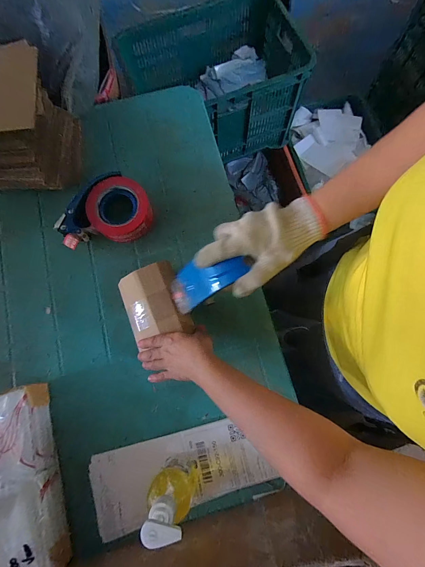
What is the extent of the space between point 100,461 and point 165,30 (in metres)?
1.134

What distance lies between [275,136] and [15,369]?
0.966m

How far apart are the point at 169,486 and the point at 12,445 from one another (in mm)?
248

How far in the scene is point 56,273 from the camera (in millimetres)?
519

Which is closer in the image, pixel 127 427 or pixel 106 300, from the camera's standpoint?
pixel 127 427

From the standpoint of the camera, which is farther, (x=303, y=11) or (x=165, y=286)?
(x=303, y=11)

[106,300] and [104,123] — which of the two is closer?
[106,300]

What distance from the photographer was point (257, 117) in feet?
2.687

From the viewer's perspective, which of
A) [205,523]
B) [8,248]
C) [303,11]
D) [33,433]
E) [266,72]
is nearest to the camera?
[205,523]

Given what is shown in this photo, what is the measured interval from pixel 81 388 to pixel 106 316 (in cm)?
13.3

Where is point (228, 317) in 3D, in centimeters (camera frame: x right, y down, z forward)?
(2.9, 6.1, 47.6)

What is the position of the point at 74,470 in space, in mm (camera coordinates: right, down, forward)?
(-226, 308, 439)

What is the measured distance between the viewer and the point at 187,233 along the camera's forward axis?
53.6cm

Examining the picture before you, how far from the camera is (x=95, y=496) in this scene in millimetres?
426

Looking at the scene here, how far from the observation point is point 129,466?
1.436 feet

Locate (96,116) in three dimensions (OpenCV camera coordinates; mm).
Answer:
(-250, -359, 574)

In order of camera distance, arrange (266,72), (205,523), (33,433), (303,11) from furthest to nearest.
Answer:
(303,11) > (266,72) > (33,433) > (205,523)

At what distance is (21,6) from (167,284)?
492mm

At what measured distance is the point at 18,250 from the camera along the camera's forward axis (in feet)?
1.715

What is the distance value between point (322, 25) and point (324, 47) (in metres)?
0.095

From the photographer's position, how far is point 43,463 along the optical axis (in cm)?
41.0

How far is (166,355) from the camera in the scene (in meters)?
0.407

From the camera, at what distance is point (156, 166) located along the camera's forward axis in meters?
0.558
